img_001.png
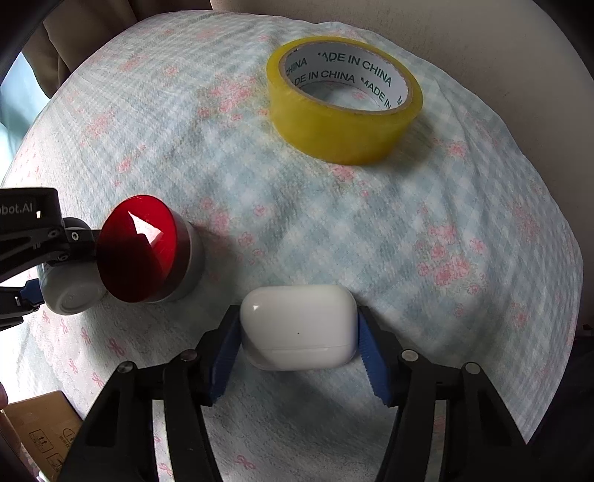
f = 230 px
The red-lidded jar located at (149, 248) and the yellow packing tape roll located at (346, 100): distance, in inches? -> 6.2 inches
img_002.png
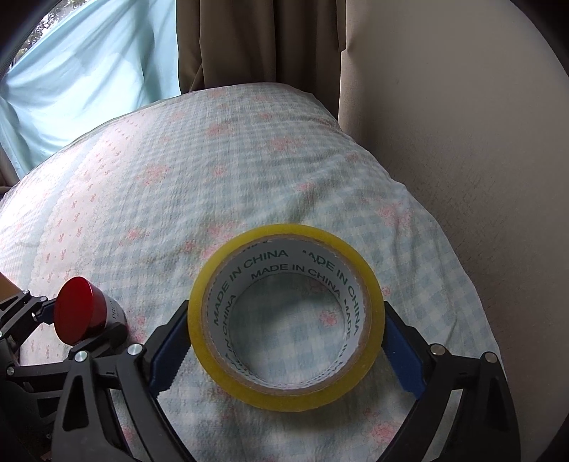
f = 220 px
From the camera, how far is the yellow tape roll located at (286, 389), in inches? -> 3.0 inches
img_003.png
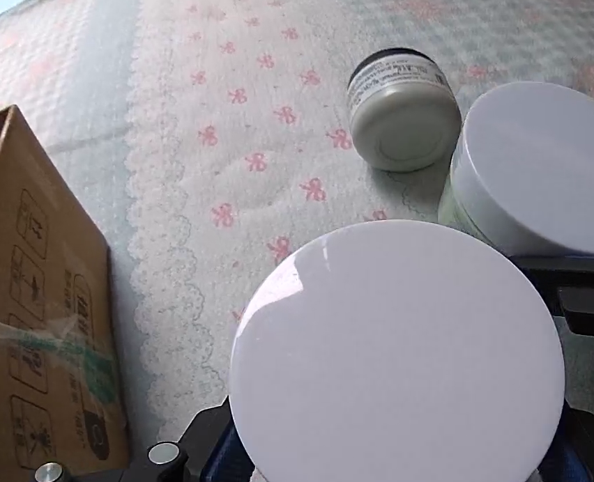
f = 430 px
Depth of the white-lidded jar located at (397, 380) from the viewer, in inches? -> 3.0 inches
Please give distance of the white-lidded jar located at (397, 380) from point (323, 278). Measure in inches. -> 1.0 inches
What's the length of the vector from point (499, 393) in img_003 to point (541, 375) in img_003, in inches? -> 0.4 inches
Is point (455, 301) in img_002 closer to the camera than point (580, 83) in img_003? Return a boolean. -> true
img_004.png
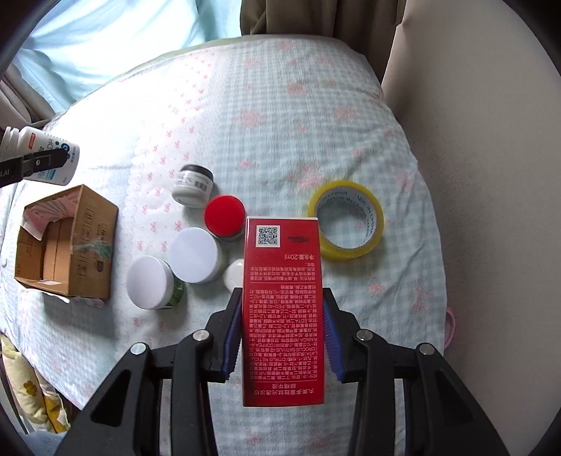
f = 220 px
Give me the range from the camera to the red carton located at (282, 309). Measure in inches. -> 3.8 inches
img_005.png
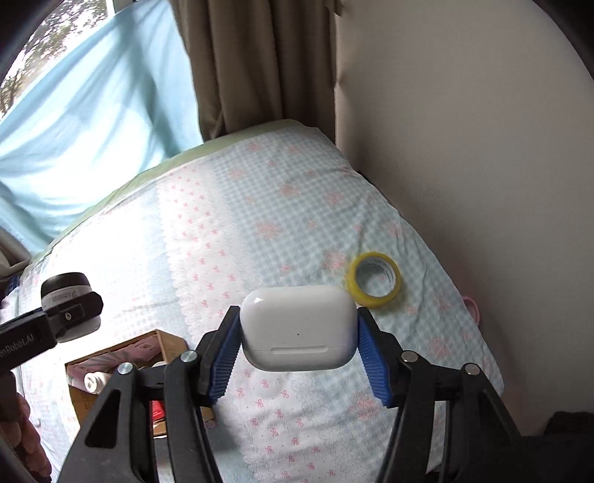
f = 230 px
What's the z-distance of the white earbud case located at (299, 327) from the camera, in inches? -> 3.9 inches
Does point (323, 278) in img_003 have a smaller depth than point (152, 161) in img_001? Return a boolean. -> true
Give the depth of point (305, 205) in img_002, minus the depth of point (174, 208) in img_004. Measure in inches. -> -4.7 inches
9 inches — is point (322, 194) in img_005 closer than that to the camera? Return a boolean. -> false
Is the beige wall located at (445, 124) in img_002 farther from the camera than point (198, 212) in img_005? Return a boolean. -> false
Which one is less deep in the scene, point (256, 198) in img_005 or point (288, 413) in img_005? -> point (288, 413) in img_005
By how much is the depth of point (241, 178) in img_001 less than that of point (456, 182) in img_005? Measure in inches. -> 12.1 inches
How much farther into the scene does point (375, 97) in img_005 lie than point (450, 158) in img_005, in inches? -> 4.6 inches
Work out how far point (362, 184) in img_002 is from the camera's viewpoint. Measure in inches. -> 8.4 inches
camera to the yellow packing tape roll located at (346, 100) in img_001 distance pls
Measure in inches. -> 5.4 inches
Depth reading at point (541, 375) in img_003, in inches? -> 2.7 inches
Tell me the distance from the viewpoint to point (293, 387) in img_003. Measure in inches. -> 3.1 inches
